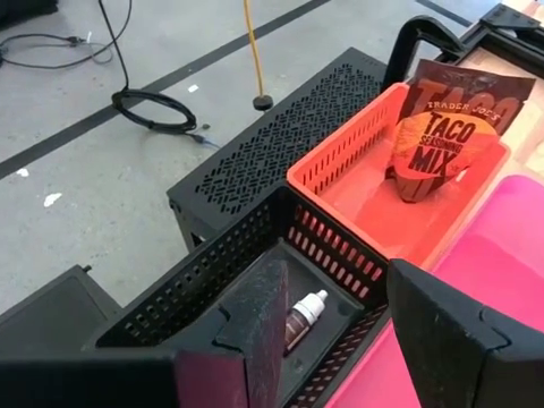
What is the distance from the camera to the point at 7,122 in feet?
4.871

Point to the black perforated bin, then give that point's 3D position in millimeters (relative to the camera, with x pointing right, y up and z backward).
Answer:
(264, 170), at (-12, 61, -674)

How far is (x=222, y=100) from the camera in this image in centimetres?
158.5

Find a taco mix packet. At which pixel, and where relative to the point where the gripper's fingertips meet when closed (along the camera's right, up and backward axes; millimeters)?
(445, 142), offset (112, 66, -157)

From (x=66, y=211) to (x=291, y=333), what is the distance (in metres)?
1.251

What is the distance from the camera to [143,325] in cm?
21.8

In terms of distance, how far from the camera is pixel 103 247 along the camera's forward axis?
1.198m

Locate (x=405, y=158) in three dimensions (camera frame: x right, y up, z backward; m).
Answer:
(0.105, 0.036, -0.282)

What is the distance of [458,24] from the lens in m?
2.026

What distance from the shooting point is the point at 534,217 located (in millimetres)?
256

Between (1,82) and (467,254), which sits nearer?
(467,254)

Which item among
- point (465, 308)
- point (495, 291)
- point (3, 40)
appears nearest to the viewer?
point (465, 308)

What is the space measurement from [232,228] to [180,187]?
0.435 m

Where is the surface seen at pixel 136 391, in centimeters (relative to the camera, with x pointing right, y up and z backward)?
(-1.4, -1.9, -3.8)

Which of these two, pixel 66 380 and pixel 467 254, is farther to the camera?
pixel 467 254

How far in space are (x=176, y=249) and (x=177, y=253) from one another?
0.013 metres

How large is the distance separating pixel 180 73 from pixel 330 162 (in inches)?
61.32

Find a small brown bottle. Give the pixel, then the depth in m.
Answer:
(300,320), 0.237 m

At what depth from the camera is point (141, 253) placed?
3.900ft

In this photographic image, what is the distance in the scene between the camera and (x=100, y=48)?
5.748ft
